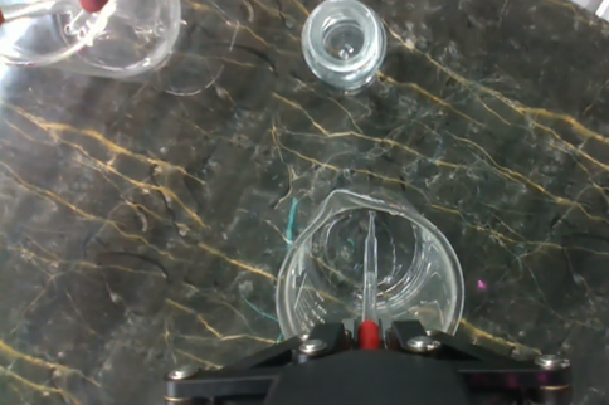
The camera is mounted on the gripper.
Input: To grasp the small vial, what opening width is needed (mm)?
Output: 43mm
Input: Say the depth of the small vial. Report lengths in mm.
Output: 344mm
